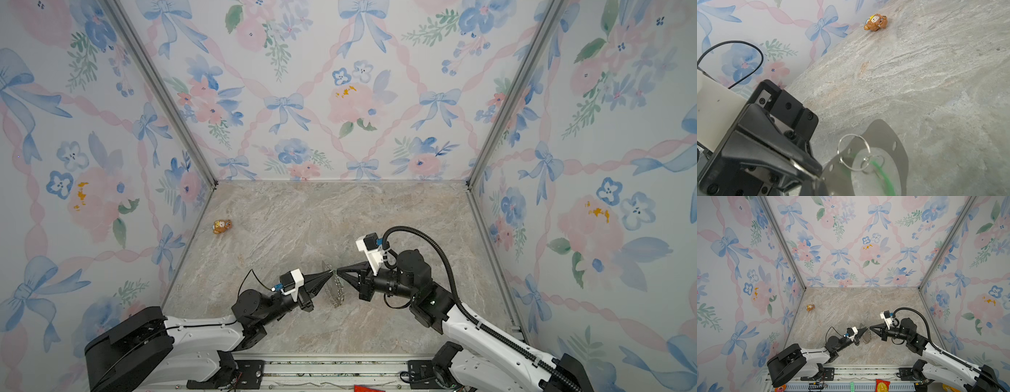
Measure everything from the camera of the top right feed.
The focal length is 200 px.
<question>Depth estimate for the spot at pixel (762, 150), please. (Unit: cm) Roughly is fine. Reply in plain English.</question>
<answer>Close to 13 centimeters.</answer>
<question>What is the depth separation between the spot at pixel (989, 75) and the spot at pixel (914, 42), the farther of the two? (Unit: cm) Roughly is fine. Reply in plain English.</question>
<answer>Something like 14 centimeters.</answer>
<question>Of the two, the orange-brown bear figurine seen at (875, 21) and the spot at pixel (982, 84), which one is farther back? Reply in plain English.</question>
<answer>The orange-brown bear figurine seen at (875, 21), I'd say.</answer>
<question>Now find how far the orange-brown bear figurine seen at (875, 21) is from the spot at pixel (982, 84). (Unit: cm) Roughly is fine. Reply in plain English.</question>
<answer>I get 34 centimeters.</answer>
